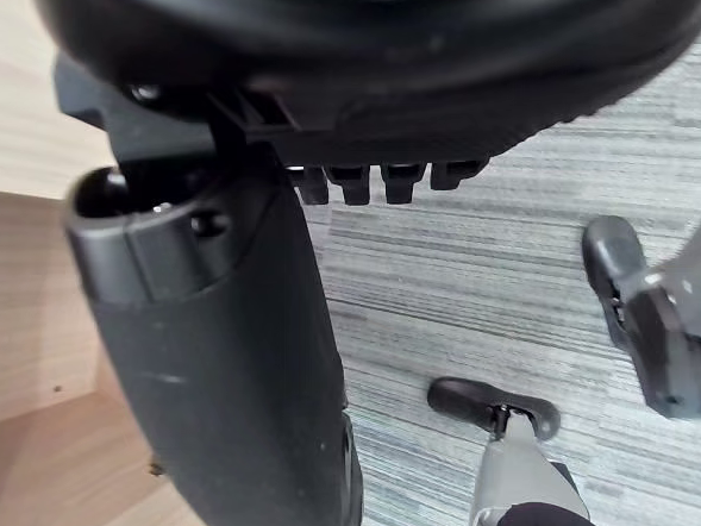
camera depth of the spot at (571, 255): 53.3 centimeters
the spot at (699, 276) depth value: 24.6 centimeters
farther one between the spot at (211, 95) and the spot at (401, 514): the spot at (401, 514)
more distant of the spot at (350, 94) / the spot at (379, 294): the spot at (379, 294)
